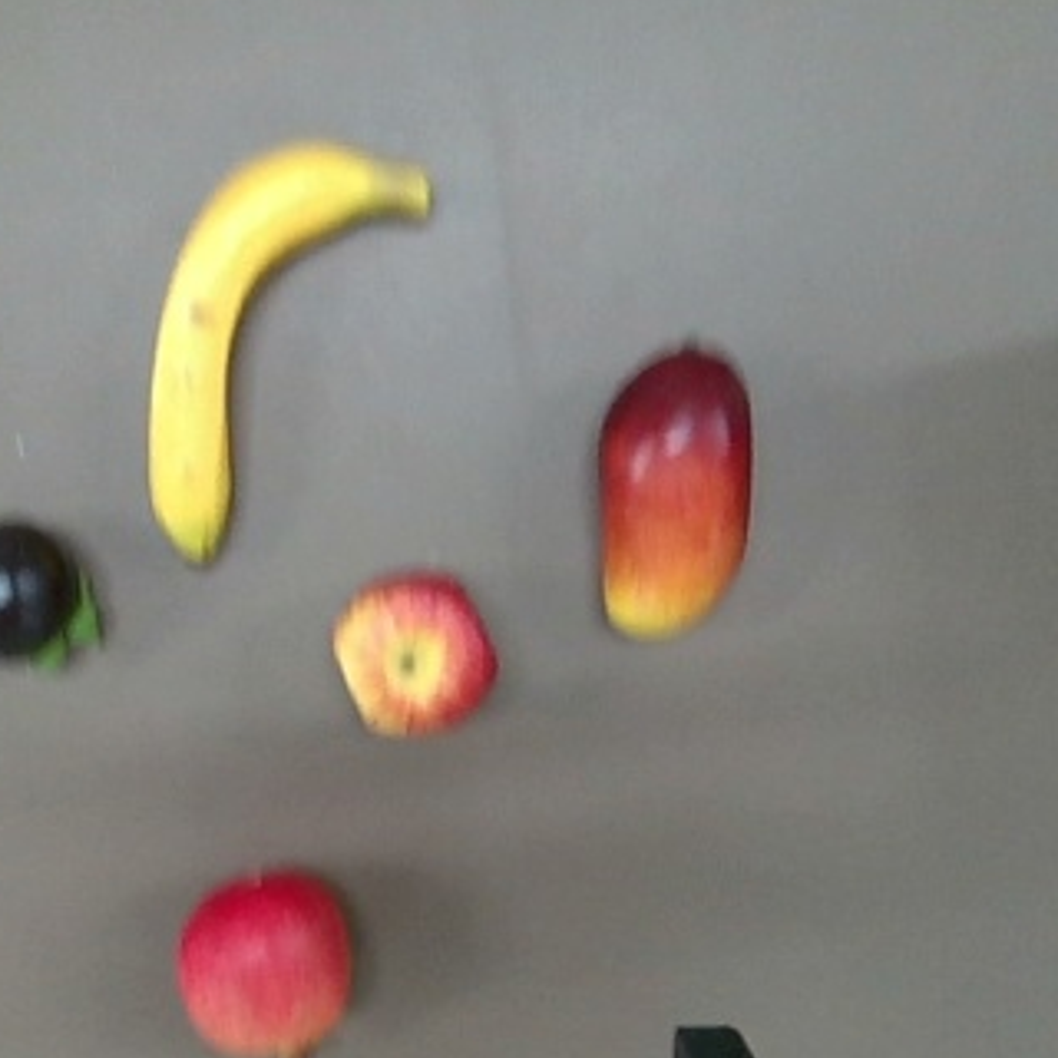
Viewing this image upside down (turned, not mirrored), which side of the larger all-red round fruit @ (266, 967) is the red-orange mango on, right or left? Answer in JSON.
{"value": "left"}
Measuring horizontal pixel position from the image's left edge, is the red-orange mango farther from that edge than the larger all-red round fruit @ (266, 967)? Answer in JSON.
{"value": "yes"}
From the viewpoint of someone facing the lens, which side is the banana on when compared to the dark purple fruit @ (18, 590), right or left? Answer in JSON.
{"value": "left"}
Which side of the apple is the midpoint between the dark purple fruit @ (18, 590) and the apple, right or left? Answer in JSON.
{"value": "left"}
In pixel coordinates where y counts downward from the top row, which of the larger all-red round fruit @ (266, 967) or the apple has the smaller y value? Answer in JSON.
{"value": "the apple"}
Is it true that the banana is anywhere but the left half of the image? Answer in JSON.
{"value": "no"}
